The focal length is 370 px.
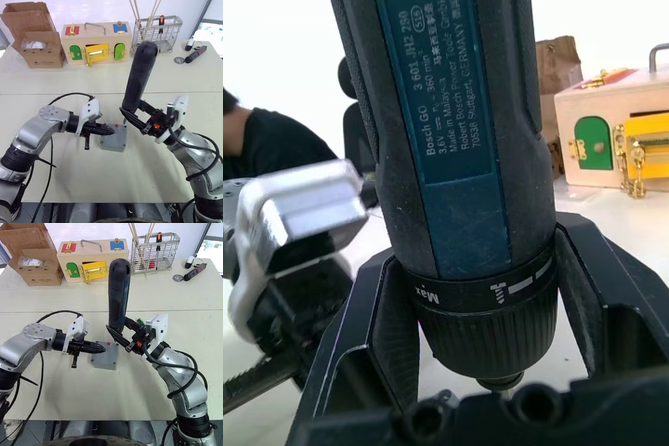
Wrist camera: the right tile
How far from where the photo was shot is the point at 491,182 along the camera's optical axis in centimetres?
6.5

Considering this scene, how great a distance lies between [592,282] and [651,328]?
0.036ft

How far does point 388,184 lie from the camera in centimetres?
6.9

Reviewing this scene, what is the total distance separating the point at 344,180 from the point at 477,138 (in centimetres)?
9.1

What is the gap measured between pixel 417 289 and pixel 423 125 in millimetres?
35

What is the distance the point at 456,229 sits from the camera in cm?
6.8

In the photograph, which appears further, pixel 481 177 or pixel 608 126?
pixel 608 126

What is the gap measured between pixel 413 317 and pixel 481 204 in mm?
36

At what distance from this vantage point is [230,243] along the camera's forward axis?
173 millimetres

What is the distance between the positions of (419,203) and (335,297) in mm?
115

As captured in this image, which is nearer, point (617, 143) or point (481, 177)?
point (481, 177)

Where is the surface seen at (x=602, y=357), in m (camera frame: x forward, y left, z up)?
(0.063, -0.027, -0.023)

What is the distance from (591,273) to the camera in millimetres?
63

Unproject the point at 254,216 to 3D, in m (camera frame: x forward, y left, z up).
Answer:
(0.133, 0.070, 0.003)

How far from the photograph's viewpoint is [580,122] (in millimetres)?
465

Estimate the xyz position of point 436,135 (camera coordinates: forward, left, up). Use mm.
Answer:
(62, 1, 15)

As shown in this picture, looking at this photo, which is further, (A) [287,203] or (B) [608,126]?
(B) [608,126]

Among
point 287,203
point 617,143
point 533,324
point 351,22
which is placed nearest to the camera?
point 351,22

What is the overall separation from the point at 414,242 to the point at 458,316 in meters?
0.02

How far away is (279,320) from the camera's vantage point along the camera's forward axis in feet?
0.52

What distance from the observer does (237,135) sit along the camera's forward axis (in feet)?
3.03

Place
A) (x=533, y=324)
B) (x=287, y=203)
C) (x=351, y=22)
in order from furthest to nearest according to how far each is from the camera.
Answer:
(x=287, y=203)
(x=533, y=324)
(x=351, y=22)

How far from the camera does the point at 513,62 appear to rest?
0.06 meters
